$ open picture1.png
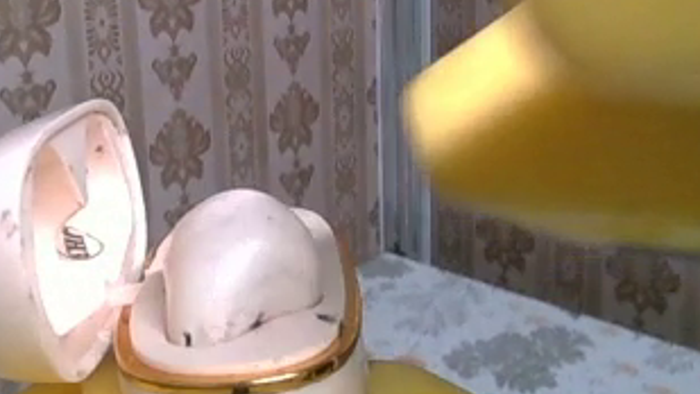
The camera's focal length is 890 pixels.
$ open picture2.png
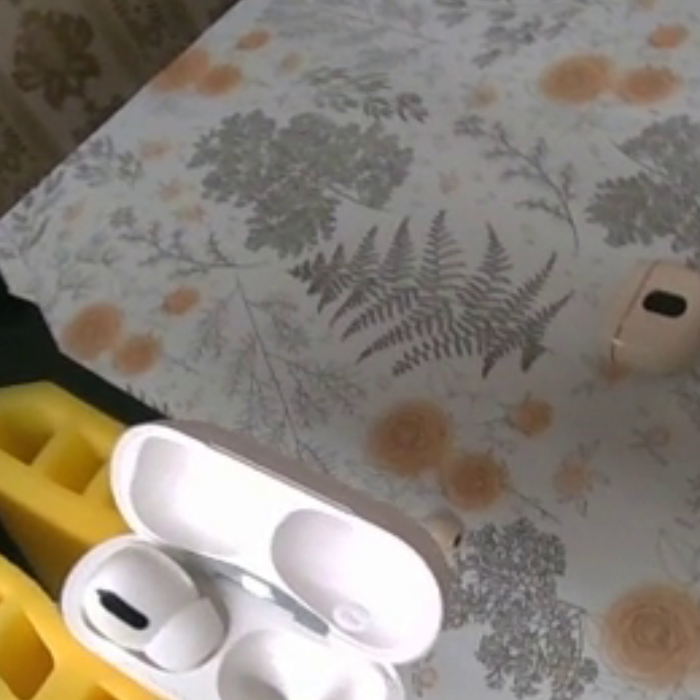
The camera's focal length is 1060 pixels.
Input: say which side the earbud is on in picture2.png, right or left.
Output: left
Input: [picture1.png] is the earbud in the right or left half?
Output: left
